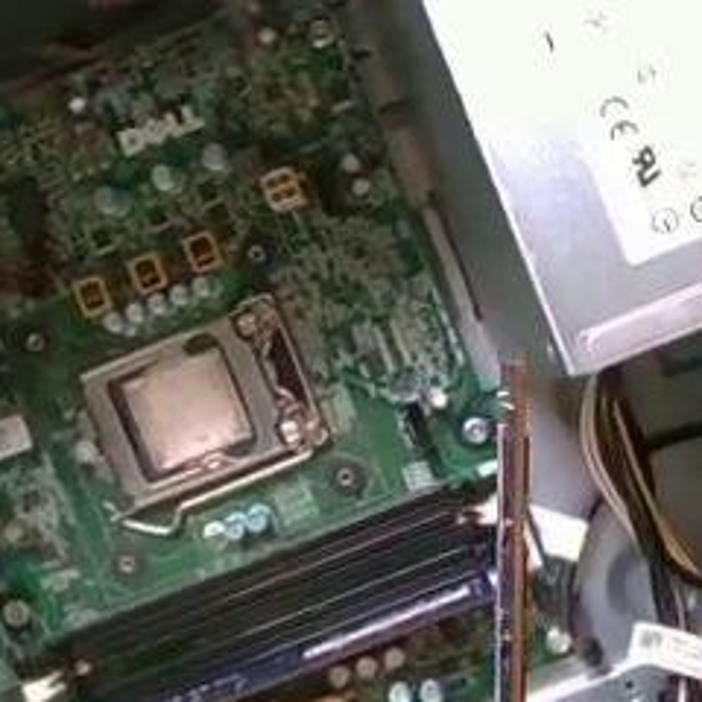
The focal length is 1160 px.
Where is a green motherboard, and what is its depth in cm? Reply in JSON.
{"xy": [118, 334], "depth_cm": 36.1}
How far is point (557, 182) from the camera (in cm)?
21.9
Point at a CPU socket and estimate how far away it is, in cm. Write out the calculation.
Position in the image: (203, 413)
Opposite edges: (104, 458), (298, 369)
Apparent span = sqrt((298 - 104)**2 + (458 - 369)**2) = 213 px
True span ~ 6.7 cm
Depth = focal length * true span / apparent span = 1160 * 6.7 / 213 = 36.5 cm
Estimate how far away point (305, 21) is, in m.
0.36
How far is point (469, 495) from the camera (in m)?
0.35
